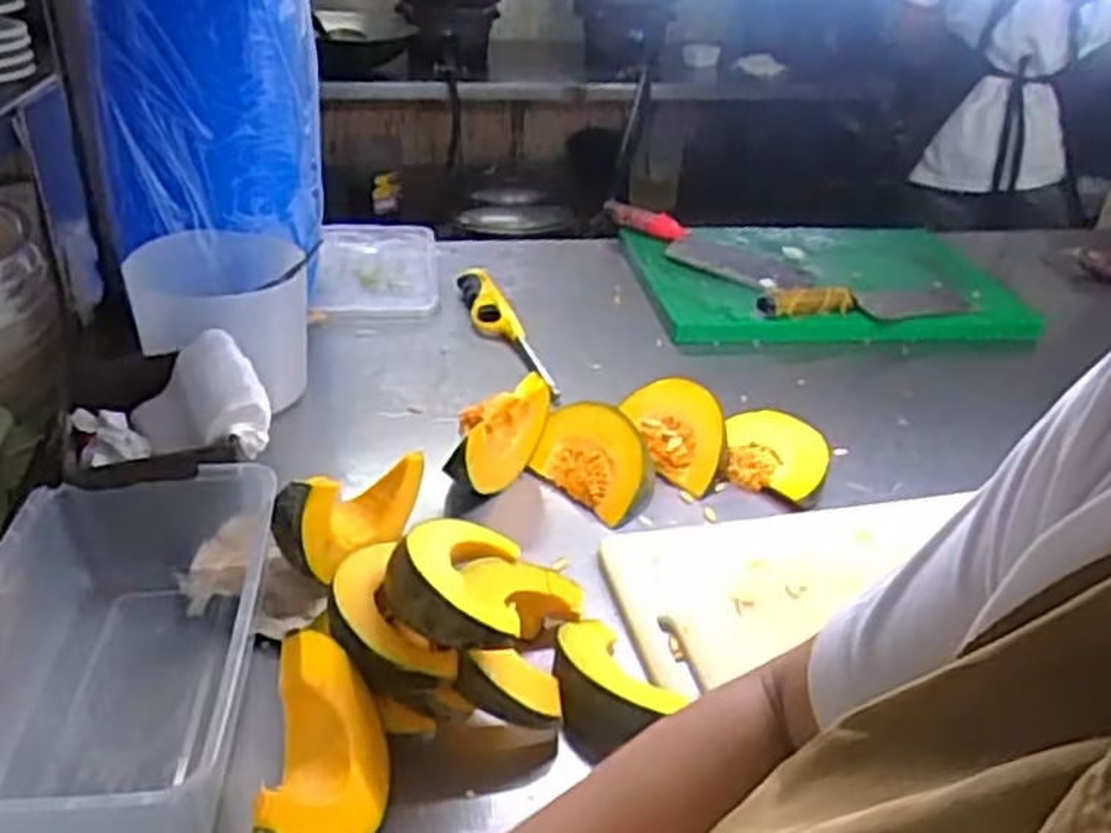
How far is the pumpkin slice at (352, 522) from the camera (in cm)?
67.0
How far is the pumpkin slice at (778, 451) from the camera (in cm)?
84.3
